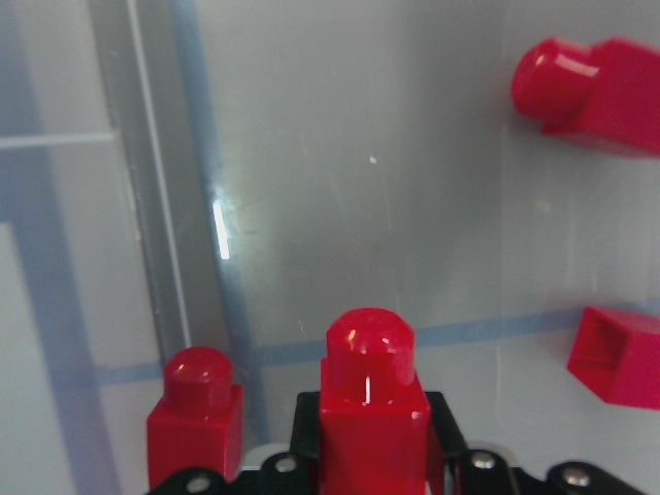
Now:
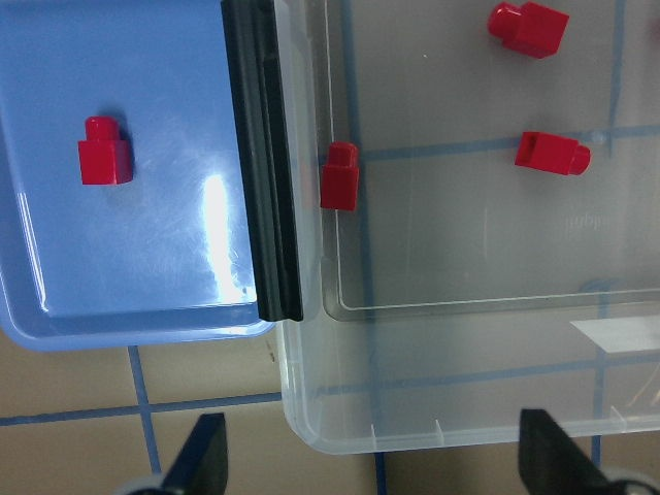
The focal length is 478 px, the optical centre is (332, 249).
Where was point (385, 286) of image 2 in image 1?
out of view
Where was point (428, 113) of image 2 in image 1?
[386, 272]
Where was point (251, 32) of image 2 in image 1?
out of view
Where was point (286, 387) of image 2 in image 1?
out of view
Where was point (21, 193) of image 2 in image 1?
out of view
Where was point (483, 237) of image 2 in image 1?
out of view
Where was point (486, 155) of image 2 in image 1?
[508, 346]
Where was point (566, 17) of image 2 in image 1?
out of view
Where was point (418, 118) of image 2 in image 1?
[364, 281]
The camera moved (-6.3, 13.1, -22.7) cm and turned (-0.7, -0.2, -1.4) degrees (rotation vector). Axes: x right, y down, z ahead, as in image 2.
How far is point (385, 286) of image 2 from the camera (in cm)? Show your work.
In image 1: out of view, so can't triangulate
Depth by eye ~ 47.0 cm
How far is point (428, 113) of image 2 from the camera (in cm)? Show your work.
In image 1: (386, 272)
Lens distortion: small
Without the rotation = (386, 272) rotated by (0.7, 0.2, 1.4) degrees = (387, 267)
Shift in y = 267 - 113 = 154 px
Pixels from centre = 267 - 249 = 18 px
Depth = (focal length * move down - pixels from centre * move ahead) / shift = (478 * 13.1 - 18 * (-22.7)) / 154 = (6261.8 - (-408.6)) / 154 = 6670.4 / 154 = 43.3 cm
